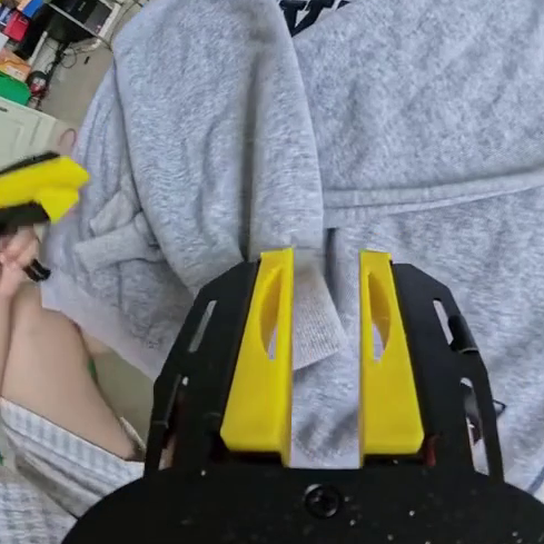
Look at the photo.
Q1. Less than 5 cm between the lens and the spot at x=244, y=385?
A1. no

Q2. Which is the closer of the two, the spot at x=92, y=455 or the spot at x=384, y=210?
A2. the spot at x=384, y=210

Q3. What's the depth to the spot at x=404, y=39?
A3. 21.6 cm

